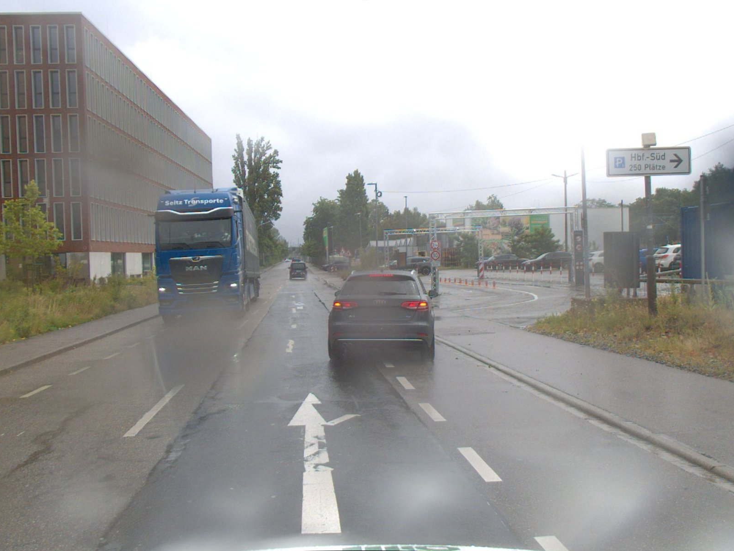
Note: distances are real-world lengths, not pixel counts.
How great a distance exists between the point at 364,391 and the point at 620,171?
6.62m

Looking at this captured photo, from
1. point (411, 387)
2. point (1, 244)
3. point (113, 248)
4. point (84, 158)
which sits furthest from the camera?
point (113, 248)

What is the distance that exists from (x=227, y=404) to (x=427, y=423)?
2401mm

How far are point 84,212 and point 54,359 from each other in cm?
4873

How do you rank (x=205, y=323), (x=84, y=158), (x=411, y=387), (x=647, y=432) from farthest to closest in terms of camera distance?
(x=84, y=158), (x=205, y=323), (x=411, y=387), (x=647, y=432)

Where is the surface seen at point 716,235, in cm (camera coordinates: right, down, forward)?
(779, -85, 1656)

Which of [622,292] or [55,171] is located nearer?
[622,292]

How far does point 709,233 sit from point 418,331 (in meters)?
9.12

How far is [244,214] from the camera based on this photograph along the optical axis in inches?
993

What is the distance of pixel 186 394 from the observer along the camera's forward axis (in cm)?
898

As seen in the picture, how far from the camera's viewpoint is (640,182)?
569 inches

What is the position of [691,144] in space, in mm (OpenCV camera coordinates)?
(6192, -2372, 14166)

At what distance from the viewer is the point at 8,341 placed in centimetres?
1773

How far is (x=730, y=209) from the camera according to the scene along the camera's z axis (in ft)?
52.5

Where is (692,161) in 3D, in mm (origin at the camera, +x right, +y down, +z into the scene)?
(6162, -2055, 14055)

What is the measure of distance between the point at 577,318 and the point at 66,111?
5392 cm

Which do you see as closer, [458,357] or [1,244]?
[458,357]

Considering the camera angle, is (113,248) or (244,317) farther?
(113,248)

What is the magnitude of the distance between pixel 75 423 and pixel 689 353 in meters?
8.12

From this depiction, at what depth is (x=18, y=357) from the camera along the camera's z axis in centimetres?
1423

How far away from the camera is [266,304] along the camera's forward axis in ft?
101

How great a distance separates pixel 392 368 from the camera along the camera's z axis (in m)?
11.2

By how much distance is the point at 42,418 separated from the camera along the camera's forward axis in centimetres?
812
